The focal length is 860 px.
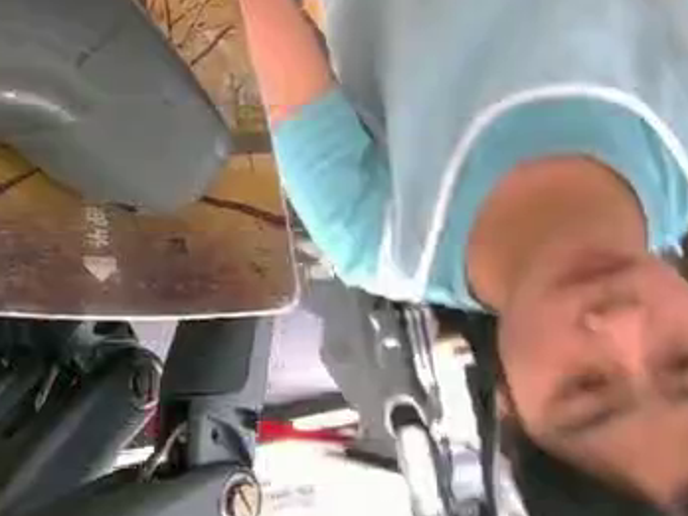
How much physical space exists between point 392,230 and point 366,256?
31mm

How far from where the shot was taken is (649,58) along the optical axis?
28.02 inches

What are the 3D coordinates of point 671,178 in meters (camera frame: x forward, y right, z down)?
(0.718, 0.247, -0.060)

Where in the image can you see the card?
(16, 246)

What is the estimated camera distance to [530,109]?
2.343ft

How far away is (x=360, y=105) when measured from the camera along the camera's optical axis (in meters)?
0.779

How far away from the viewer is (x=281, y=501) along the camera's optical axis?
7356 millimetres

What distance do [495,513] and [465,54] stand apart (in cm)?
136.1

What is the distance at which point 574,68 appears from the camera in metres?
0.713

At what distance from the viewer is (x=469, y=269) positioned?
728mm

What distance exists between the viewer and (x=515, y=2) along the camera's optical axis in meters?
0.732

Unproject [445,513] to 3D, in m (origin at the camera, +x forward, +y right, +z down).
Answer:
(1.930, 0.217, 0.565)

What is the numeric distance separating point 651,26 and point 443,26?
0.156 m

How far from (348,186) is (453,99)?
109 mm

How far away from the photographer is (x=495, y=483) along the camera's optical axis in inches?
73.56
